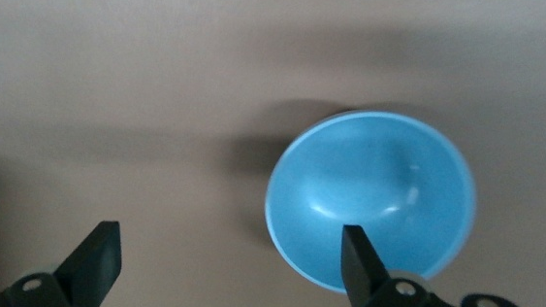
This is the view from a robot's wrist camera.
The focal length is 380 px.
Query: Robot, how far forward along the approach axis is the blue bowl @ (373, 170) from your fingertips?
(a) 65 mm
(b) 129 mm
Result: (b)
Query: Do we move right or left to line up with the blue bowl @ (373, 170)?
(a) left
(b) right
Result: (b)
